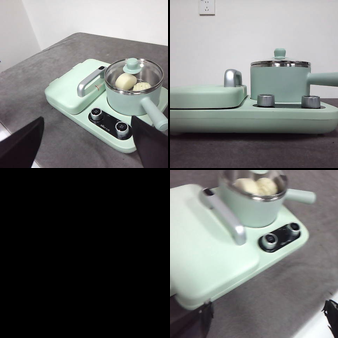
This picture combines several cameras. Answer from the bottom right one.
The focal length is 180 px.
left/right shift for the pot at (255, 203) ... left 3.1 centimeters
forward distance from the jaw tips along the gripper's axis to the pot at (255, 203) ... 27.8 centimeters
